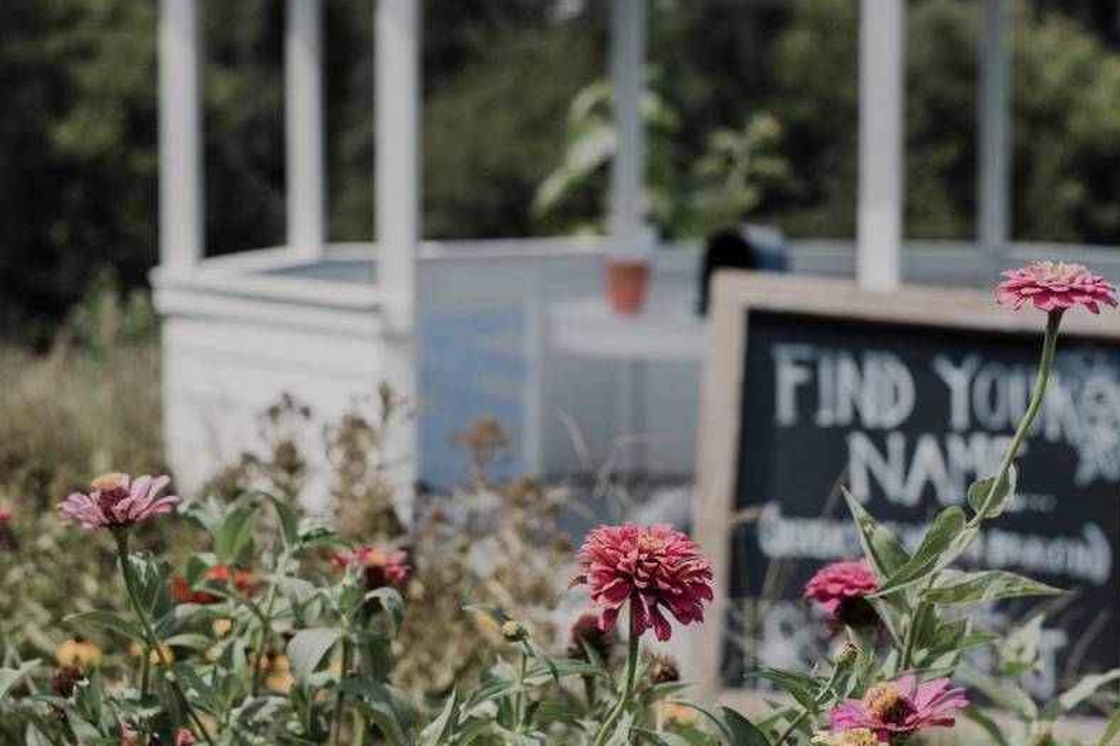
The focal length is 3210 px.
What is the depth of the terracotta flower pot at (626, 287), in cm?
1307.6
